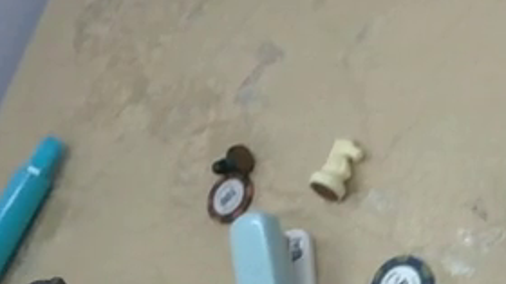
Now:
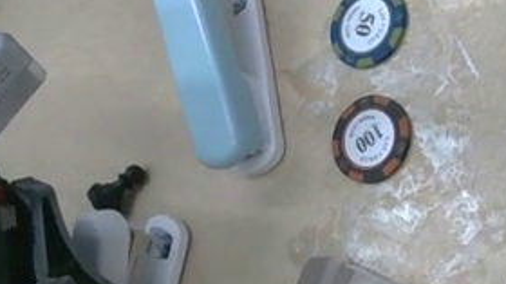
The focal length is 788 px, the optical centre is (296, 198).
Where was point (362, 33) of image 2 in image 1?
out of view
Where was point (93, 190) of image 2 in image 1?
out of view
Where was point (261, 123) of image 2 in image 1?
out of view
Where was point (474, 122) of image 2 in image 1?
out of view
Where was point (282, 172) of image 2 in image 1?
out of view
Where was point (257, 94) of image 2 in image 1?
out of view
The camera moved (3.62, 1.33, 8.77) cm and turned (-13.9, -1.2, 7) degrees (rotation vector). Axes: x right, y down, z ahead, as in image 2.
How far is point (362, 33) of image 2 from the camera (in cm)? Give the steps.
In image 1: out of view, so can't triangulate
Depth ≈ 36.1 cm
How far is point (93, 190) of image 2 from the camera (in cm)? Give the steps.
In image 1: out of view, so can't triangulate
Depth ≈ 43.7 cm
